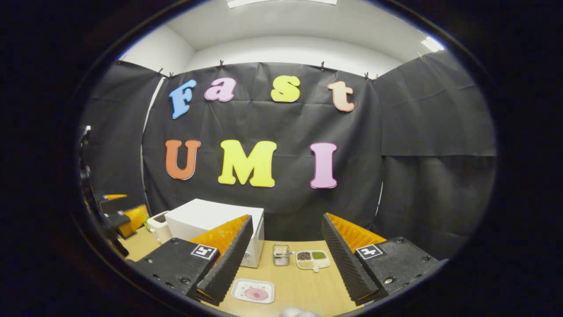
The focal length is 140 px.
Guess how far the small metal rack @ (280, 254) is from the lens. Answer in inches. Roughly 21.3 in.
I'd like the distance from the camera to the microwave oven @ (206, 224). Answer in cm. 44.1 cm or so.
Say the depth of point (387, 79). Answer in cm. Estimated at 68.7 cm.
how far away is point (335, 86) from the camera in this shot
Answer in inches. I'd say 33.8 in.
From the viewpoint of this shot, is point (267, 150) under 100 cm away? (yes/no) Yes.
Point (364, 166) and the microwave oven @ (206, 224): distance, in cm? That's roughly 95.5 cm.
